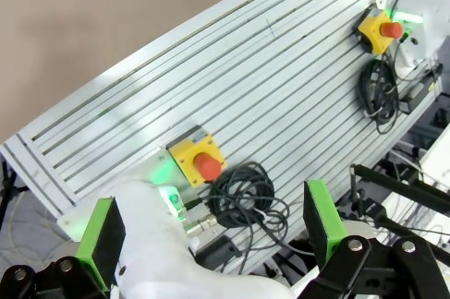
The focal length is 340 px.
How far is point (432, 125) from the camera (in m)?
2.088
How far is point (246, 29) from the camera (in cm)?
60.7
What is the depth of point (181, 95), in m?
0.588
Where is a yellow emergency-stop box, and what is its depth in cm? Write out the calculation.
Position in the image: (194, 143)
Endpoints: (179, 167), (215, 143)
Apparent size = sqrt((215 - 179)^2 + (167 - 143)^2) = 43 px
Physical size: about 7.4 cm
Depth = focal length * physical size / apparent size = 340 * 7.4 / 43 = 58.5 cm
